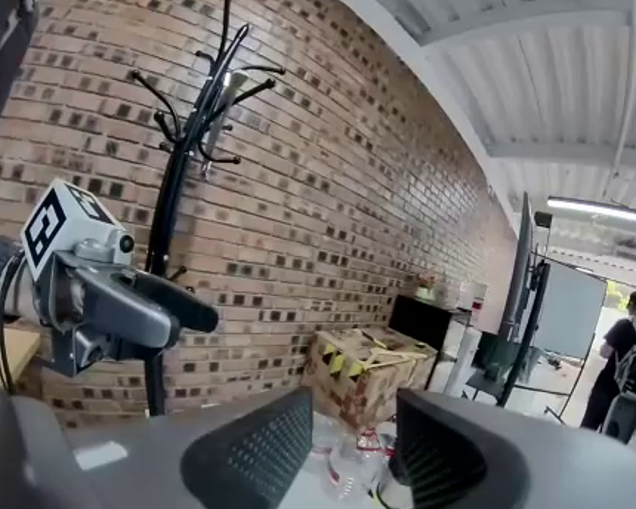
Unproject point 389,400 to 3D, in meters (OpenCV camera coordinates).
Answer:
(0.292, 0.617, 0.796)

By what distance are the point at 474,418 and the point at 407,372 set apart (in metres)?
0.97

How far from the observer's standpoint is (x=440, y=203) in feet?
4.92

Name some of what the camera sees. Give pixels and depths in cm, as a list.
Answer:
- rack [193,130]: 46.5 cm
- box [370,364]: 76.1 cm

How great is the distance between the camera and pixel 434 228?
1504mm

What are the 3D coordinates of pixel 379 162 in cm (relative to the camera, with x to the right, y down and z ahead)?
(31.1, -49.4, 112.3)

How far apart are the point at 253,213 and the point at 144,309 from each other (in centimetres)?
73.5

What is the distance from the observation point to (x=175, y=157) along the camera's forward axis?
0.47 meters

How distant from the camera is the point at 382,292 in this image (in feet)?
4.26

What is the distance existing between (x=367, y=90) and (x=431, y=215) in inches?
35.53

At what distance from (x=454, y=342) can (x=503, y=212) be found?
7.937ft

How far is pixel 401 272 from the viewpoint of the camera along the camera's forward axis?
1.38 meters

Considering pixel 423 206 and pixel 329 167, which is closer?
pixel 329 167

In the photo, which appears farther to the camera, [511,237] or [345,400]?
[511,237]

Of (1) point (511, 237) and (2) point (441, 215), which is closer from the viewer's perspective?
(2) point (441, 215)

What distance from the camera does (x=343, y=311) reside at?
1.16 meters

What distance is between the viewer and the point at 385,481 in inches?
28.97

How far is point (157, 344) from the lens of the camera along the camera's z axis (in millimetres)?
139
